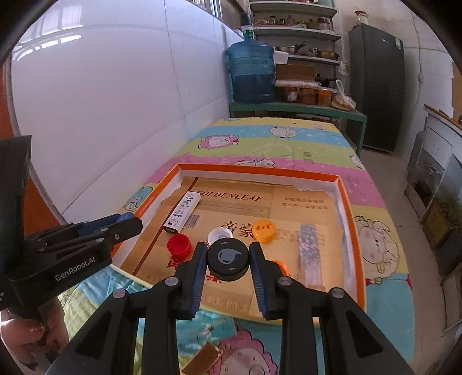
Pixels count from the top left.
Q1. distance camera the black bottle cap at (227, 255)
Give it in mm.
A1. Approximately 115 mm.

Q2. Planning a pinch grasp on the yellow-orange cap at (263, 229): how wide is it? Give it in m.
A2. The yellow-orange cap at (263, 229): about 0.029 m.

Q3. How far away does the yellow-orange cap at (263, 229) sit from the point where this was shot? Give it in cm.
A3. I'd estimate 21.5 cm.

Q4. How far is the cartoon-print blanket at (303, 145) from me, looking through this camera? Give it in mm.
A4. Approximately 430 mm.

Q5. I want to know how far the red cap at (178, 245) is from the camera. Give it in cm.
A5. The camera is 21.9 cm from the red cap at (178, 245).

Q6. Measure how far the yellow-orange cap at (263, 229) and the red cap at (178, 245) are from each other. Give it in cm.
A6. Roughly 11.0 cm.

